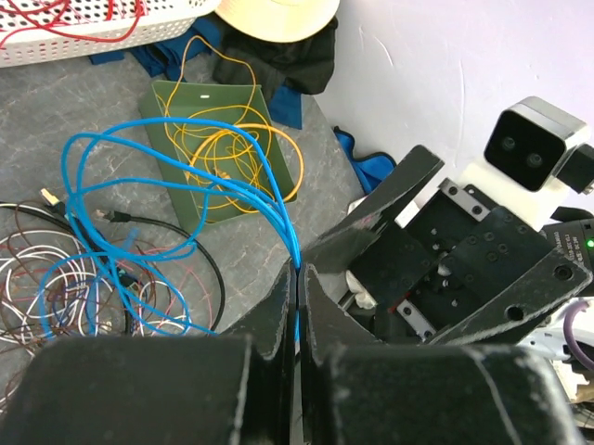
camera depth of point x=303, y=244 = 65 centimeters.
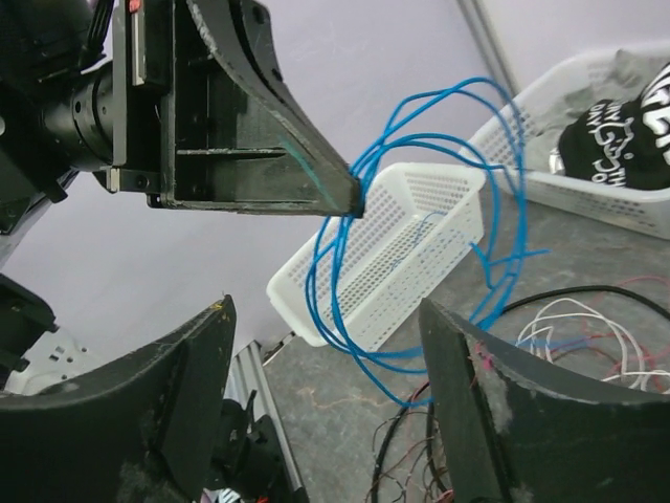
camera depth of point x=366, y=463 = 48 centimeters.
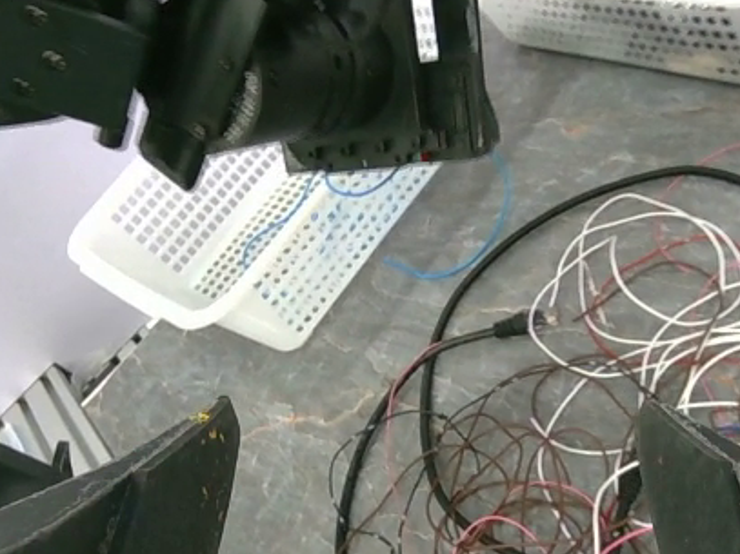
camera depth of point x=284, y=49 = 26 centimeters.
